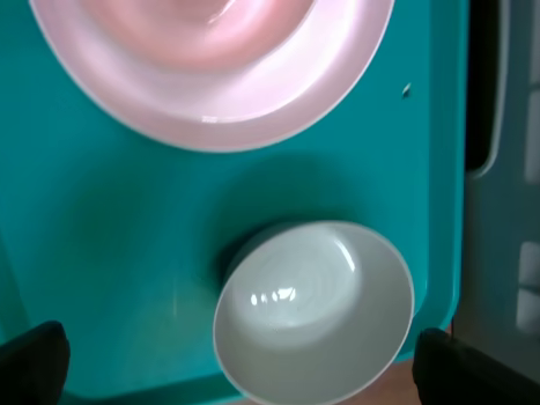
**How far ahead along the tool axis is the round whitish bowl at (312, 322) from the TCP? Give it in m.**
0.134 metres

**Operator question: is the round whitish bowl at (312, 322) on the right of the gripper?**
Yep

